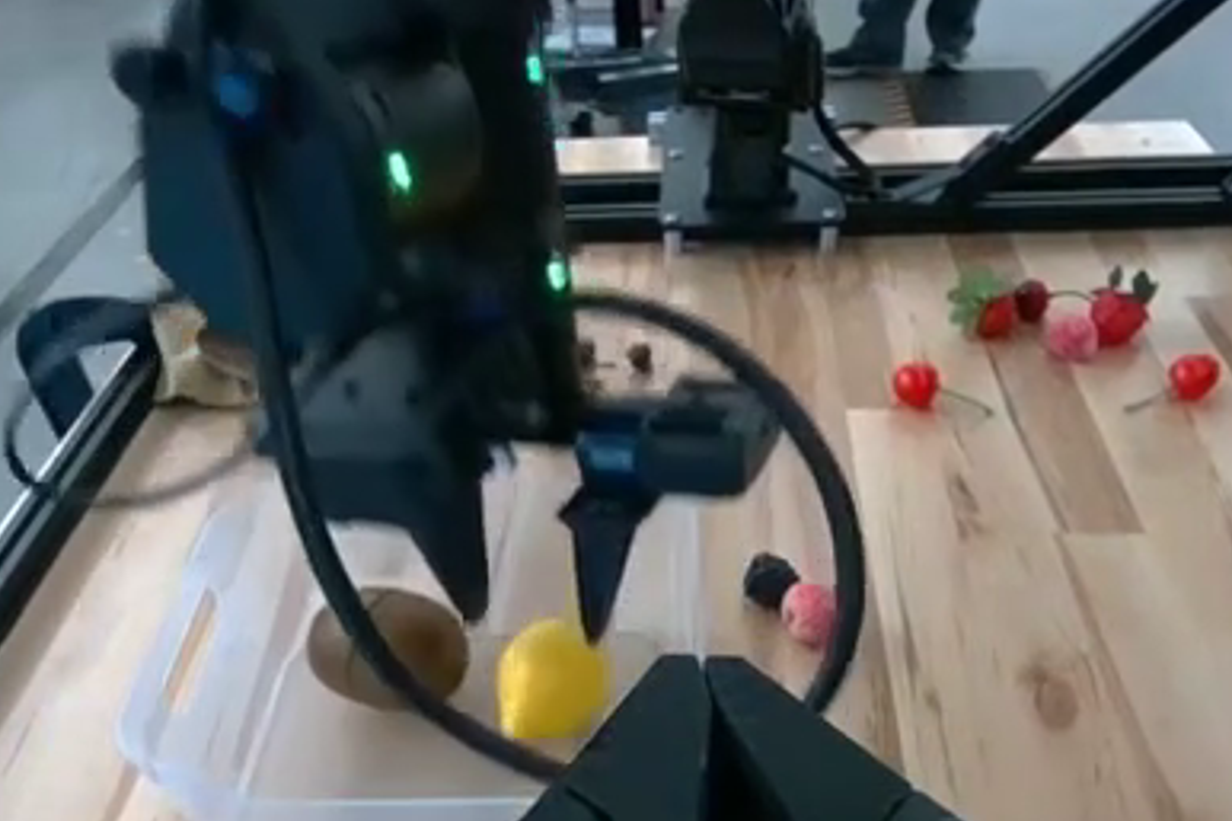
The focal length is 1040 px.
Operator: Which way sideways should the brown kiwi move so that it sits halfway across the photo horizontally?
Robot: right
Operator: Is the yellow lemon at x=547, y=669 too big across to fit between gripper fingers set to 0.025 meters? Return a boolean.
Robot: True
Operator: So if the yellow lemon at x=547, y=669 were to go to where the brown kiwi at x=419, y=627 is, what's that move in the camera's left/right, up/down and forward/back? I need it in metres. Roughly is fine. Use signs: + is left and up and forward.
Robot: [0.05, 0.02, 0.01]
